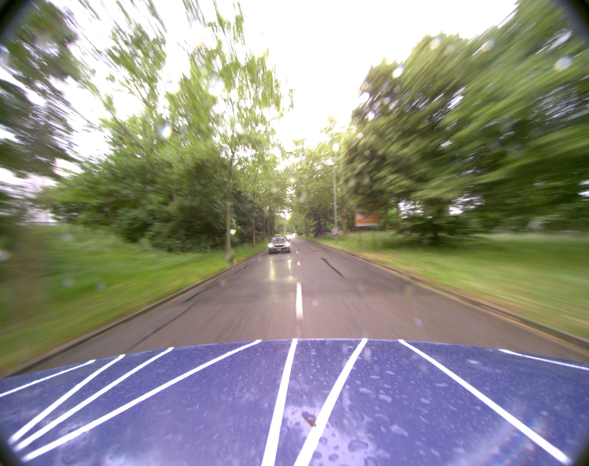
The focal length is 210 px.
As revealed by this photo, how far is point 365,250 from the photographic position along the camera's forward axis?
14.7 meters

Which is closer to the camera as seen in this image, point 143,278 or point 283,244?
point 143,278

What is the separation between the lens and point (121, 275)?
749 cm

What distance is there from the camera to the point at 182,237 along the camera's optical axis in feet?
48.7

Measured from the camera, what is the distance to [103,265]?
9.38 metres

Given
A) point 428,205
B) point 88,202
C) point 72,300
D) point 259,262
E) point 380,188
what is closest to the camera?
point 72,300

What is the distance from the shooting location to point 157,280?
7.68 metres

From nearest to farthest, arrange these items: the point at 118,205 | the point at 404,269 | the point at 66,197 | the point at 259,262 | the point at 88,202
the point at 404,269, the point at 259,262, the point at 88,202, the point at 66,197, the point at 118,205

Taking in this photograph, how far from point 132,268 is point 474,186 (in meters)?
14.3

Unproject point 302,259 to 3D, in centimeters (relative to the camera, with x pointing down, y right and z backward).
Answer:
(164, 47, -1400)

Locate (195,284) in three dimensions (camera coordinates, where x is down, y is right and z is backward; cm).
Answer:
(175, -357, -741)

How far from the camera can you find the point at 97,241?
13.3 metres

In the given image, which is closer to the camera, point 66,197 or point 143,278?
point 143,278

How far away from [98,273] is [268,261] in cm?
801

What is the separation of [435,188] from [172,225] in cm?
1595

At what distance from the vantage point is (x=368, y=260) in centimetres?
1132

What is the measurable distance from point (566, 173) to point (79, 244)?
2210 cm

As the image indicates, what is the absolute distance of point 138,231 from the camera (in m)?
15.8

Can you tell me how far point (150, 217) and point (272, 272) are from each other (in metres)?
14.0

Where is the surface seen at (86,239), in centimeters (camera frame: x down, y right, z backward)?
(28, -1403, -1386)

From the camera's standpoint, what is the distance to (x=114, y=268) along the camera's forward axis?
9424 millimetres

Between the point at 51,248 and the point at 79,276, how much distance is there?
585cm

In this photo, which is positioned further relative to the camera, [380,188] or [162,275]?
[380,188]
